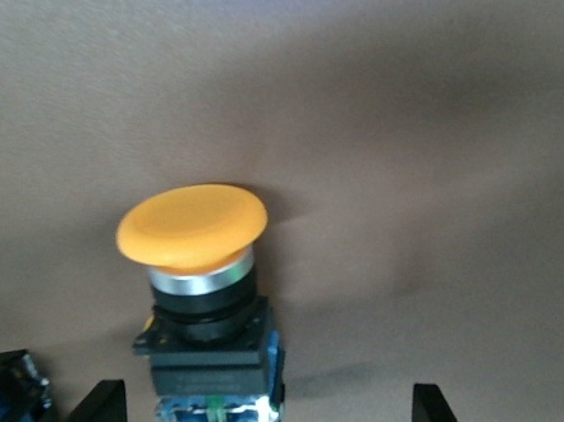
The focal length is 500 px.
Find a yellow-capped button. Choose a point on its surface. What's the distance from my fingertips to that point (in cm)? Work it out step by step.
Where the fingertips would meet: pixel (275, 395), depth ≈ 16.4 cm
Yellow-capped button: pixel (192, 229), depth ≈ 12.2 cm
Ahead = object depth − fingertip depth = 12.2 − 16.4 = -4.2 cm
Right of the fingertips ≈ -1.8 cm
Down from the fingertips ≈ -5.6 cm
Total distance = √(ahead² + right² + down²) = √((-4.2)² + (-1.8)² + (-5.6)²) = 7.2 cm
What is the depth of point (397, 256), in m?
0.153
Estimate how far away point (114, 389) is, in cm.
14.2
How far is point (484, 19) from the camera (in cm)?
12.7
